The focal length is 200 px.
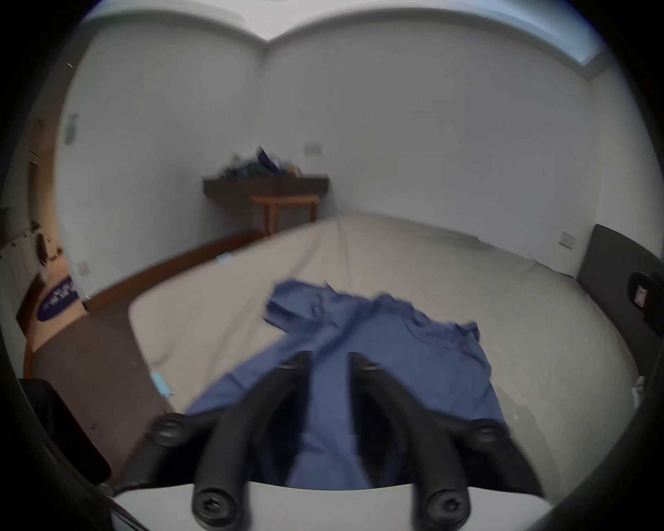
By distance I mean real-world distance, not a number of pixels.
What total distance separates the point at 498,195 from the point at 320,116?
1.461 m

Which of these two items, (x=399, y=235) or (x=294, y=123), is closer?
(x=399, y=235)

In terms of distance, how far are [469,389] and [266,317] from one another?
36.6cm

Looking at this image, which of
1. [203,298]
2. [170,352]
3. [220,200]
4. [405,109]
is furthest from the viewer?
[220,200]

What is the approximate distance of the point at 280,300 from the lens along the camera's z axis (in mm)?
363

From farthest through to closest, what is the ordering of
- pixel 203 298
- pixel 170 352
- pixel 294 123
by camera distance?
pixel 294 123
pixel 203 298
pixel 170 352

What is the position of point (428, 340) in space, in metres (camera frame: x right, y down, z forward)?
(0.180, 0.139, 0.325)

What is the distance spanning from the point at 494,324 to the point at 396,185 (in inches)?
45.80

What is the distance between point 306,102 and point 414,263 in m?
1.593

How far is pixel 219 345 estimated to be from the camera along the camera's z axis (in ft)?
0.862

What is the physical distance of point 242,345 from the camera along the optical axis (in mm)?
272

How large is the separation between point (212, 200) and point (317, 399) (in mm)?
1918

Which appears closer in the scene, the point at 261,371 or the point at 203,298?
the point at 261,371

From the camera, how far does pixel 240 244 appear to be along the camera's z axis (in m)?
1.875

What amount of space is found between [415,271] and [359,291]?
0.227 metres

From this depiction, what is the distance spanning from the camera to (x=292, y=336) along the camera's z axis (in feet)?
0.959

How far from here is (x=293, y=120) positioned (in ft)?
4.559

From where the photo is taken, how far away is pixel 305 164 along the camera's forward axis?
1521 mm

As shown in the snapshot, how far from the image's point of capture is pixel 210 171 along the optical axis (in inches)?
57.00

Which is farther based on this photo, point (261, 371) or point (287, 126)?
point (287, 126)

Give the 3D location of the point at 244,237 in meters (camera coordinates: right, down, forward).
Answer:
(-0.918, -0.305, 1.925)

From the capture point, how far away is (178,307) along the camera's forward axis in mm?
318

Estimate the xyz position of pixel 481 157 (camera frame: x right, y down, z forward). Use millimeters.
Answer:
(987, -723, 923)
